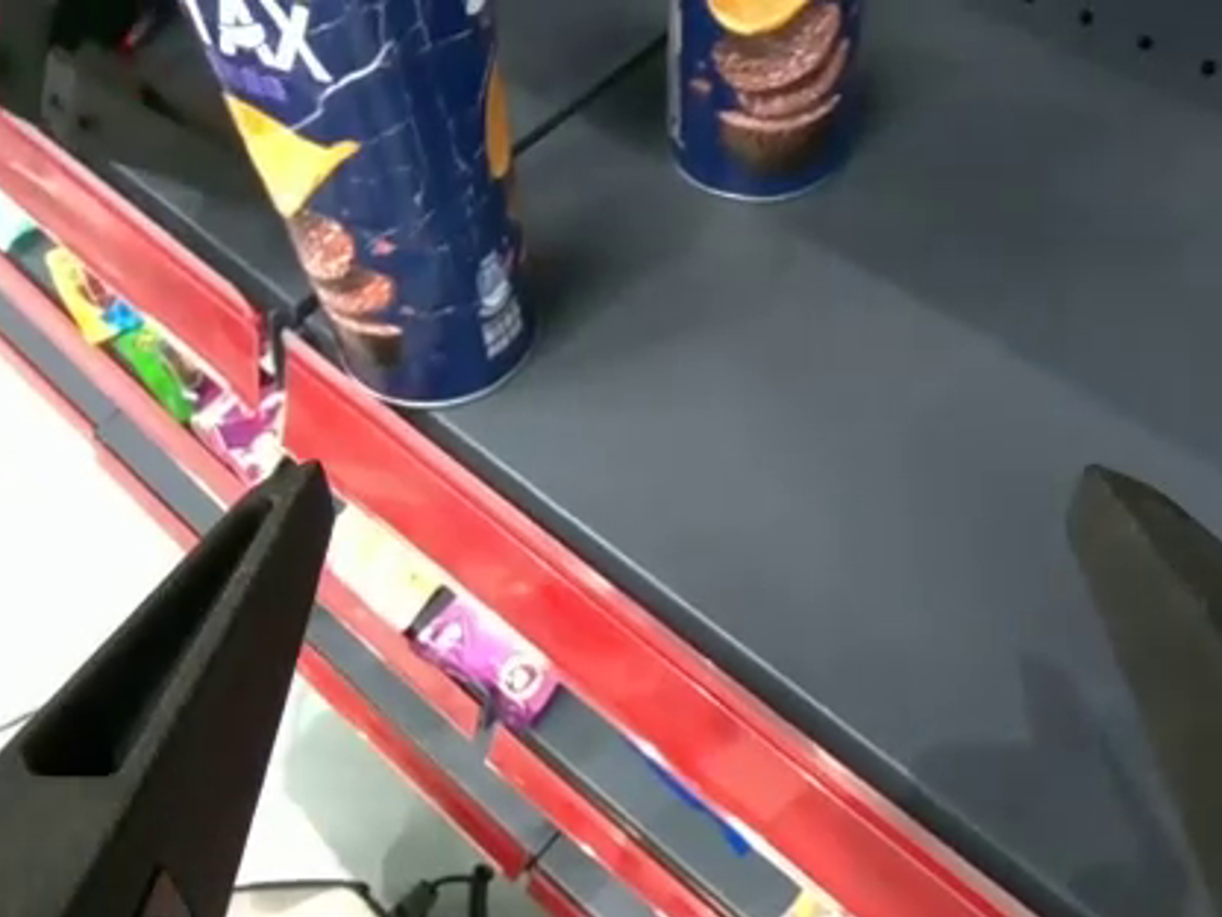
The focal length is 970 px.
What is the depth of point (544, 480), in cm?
28.4
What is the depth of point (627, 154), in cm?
35.7
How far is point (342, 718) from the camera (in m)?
1.147
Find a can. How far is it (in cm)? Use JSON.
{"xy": [759, 60], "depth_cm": 29.2}
